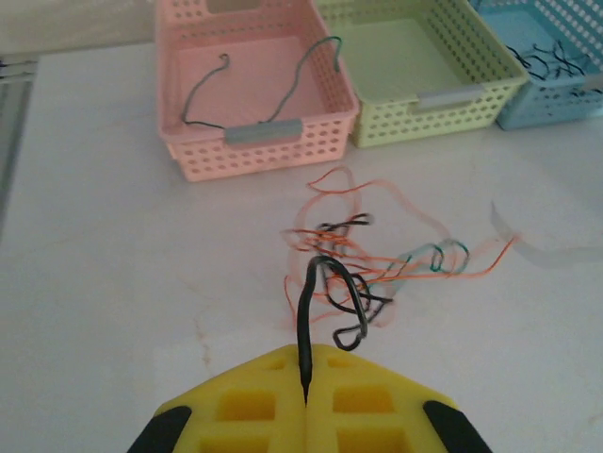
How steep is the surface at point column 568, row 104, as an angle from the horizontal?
83°
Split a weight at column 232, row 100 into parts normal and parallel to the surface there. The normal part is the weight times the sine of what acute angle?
89°
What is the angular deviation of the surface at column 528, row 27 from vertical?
89°
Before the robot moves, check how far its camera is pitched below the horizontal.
58°
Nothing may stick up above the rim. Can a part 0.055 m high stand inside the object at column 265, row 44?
Yes
